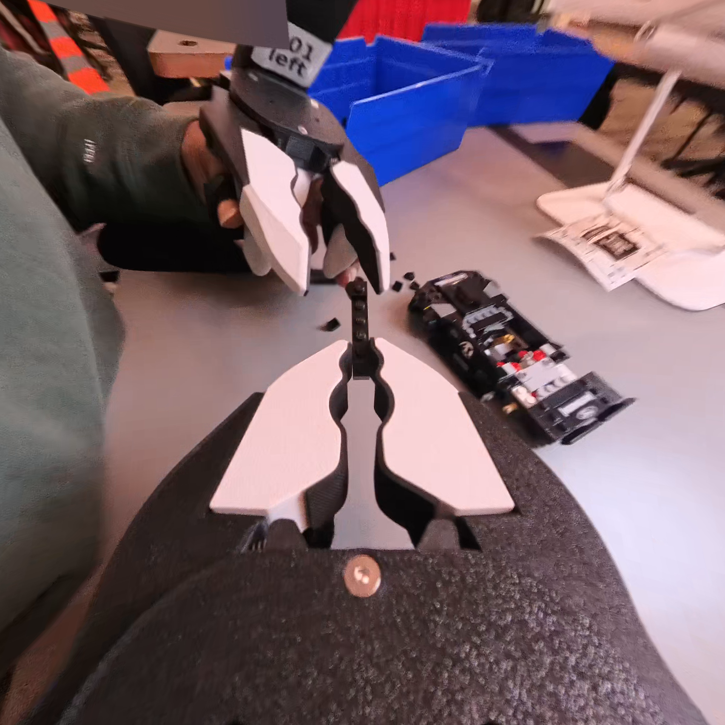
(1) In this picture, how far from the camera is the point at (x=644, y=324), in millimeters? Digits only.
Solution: 279
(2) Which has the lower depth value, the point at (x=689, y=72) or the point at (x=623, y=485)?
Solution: point at (x=623, y=485)
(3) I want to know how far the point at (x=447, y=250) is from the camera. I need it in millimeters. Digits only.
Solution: 332
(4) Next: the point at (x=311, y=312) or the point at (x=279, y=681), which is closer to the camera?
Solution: point at (x=279, y=681)
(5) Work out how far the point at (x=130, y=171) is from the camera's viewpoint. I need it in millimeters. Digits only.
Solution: 247
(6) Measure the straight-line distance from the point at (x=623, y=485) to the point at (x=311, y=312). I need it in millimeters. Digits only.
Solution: 256
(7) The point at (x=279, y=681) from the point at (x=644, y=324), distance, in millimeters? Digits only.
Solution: 369
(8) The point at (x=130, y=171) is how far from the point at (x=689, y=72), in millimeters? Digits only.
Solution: 474
